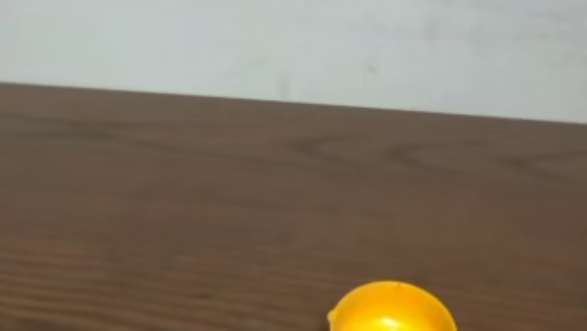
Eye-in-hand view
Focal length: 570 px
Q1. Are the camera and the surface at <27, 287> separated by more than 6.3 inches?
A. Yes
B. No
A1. A

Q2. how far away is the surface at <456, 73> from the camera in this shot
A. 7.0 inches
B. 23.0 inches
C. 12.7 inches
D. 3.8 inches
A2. B

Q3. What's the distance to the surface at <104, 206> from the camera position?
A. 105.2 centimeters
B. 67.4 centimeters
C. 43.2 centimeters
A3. C

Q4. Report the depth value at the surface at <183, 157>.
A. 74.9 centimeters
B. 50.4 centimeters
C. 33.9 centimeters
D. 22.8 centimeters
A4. B

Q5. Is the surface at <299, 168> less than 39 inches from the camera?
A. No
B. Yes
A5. B

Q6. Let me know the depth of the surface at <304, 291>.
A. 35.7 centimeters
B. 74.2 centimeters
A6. A

